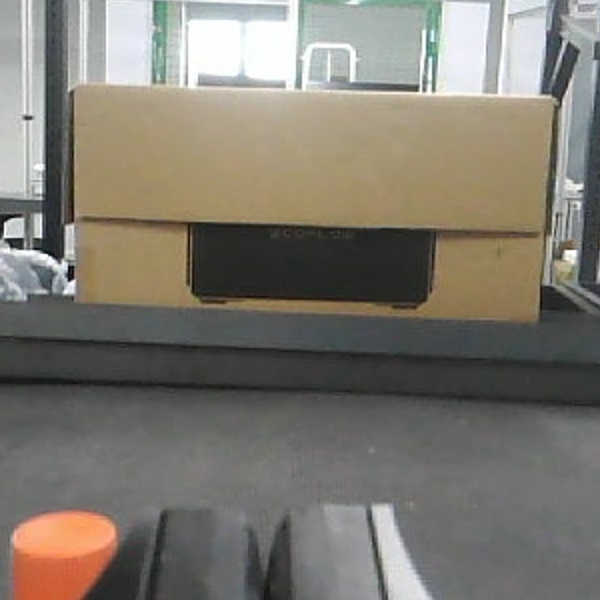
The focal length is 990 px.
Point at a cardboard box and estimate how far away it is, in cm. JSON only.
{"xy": [335, 203], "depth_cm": 96.3}
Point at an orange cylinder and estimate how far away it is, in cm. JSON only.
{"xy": [63, 549], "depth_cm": 42.2}
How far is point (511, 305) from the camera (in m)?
0.99
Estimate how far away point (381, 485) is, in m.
0.73
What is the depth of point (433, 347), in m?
0.95
